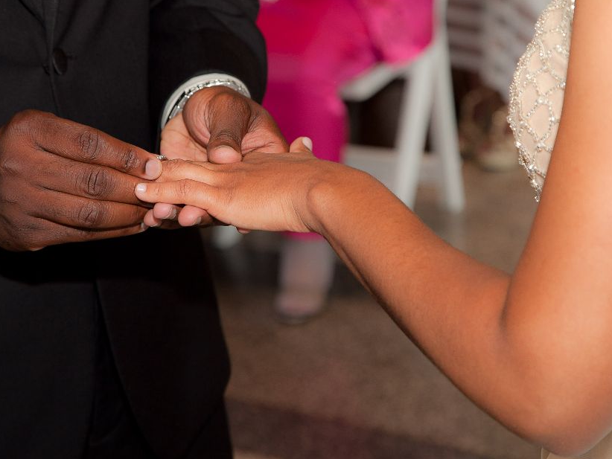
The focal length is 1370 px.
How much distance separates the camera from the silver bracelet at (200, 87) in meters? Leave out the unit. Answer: 1.146
